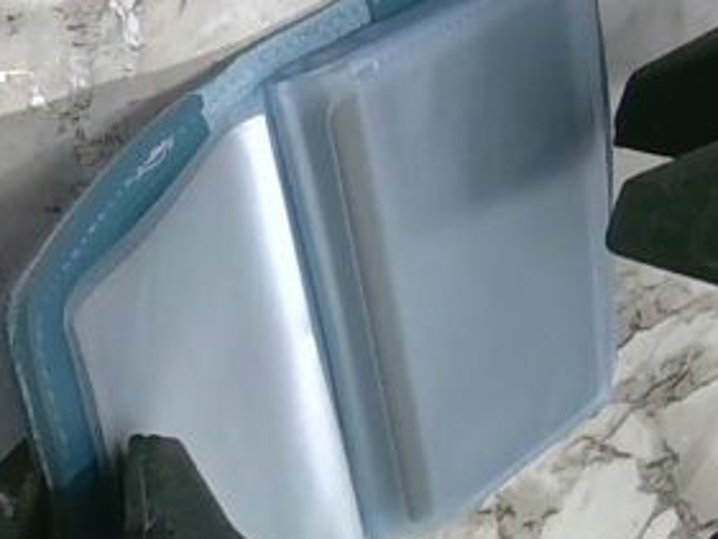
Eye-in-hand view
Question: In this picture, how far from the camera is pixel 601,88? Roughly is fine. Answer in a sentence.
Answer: Pixel 601,88 has a depth from the camera of 22 cm.

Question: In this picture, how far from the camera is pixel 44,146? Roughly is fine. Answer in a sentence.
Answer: Pixel 44,146 has a depth from the camera of 15 cm.

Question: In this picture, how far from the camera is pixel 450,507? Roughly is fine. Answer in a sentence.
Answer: Pixel 450,507 has a depth from the camera of 21 cm.

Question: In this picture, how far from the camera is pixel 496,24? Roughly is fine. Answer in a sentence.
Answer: Pixel 496,24 has a depth from the camera of 20 cm.

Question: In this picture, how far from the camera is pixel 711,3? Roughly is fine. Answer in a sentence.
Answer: Pixel 711,3 has a depth from the camera of 27 cm.

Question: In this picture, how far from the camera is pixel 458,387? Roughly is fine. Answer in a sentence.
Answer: Pixel 458,387 has a depth from the camera of 21 cm.

